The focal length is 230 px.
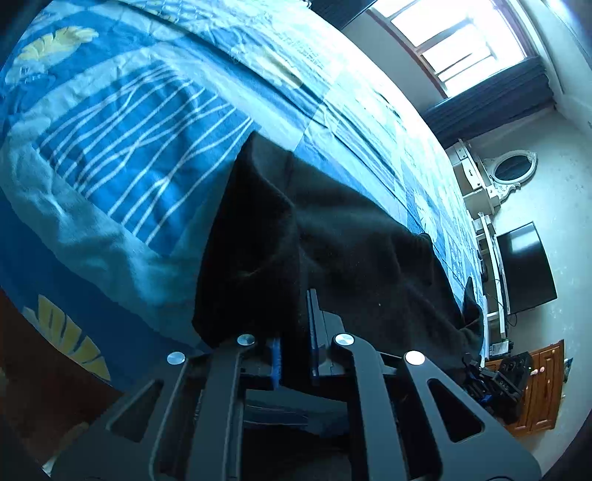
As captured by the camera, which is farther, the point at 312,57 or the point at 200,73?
the point at 312,57

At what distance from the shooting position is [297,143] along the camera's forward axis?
0.757 feet

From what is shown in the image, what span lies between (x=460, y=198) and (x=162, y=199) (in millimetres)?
1457

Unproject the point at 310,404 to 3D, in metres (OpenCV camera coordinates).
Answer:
(0.010, 0.120, 0.135)

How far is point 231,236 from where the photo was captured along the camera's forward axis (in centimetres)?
12.3

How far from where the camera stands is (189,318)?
116 mm

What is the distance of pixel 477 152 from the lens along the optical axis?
234.1 centimetres

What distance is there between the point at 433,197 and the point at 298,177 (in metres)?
0.545

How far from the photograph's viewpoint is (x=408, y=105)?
3.529ft

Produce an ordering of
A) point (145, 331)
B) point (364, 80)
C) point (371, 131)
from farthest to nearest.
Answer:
point (364, 80), point (371, 131), point (145, 331)

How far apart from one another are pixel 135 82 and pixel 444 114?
10.835 feet

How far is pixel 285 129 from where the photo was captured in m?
0.228

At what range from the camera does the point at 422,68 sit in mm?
1944

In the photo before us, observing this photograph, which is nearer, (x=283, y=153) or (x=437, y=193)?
(x=283, y=153)

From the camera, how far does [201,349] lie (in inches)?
4.59

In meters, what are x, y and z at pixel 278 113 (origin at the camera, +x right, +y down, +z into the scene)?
(-0.020, -0.144, 0.233)

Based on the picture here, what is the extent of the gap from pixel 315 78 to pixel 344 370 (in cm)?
44.5

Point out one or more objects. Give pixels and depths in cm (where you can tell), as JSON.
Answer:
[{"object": "oval mirror", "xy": [514, 167]}, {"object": "wooden cabinet", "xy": [540, 389]}, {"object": "window", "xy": [463, 41]}, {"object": "television", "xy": [525, 270]}, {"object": "blue patterned cover", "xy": [148, 148], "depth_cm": 12.8}]
